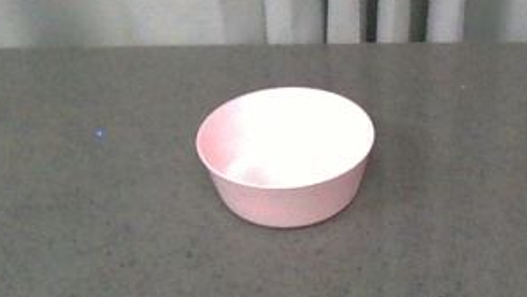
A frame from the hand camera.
Please work out how wide the round pink bowl located at <283, 151> is.
=> roughly 114 millimetres
please estimate depth for the round pink bowl located at <283, 151>
=> roughly 531 millimetres
